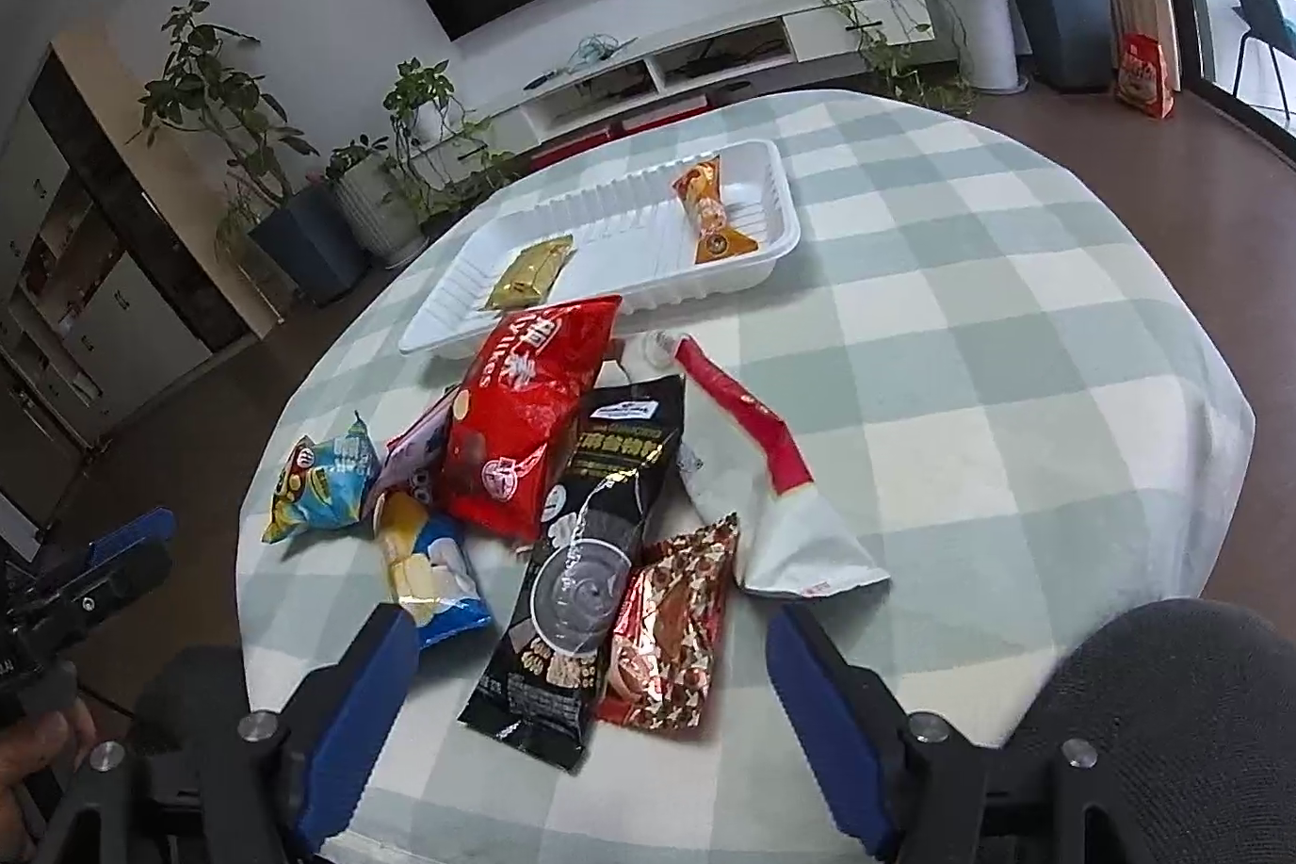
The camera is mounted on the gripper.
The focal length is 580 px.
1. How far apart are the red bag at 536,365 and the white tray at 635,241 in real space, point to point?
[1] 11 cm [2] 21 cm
[2]
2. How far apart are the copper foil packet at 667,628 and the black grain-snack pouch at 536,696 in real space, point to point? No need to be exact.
5 cm.
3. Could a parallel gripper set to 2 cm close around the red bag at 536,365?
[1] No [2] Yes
[1]
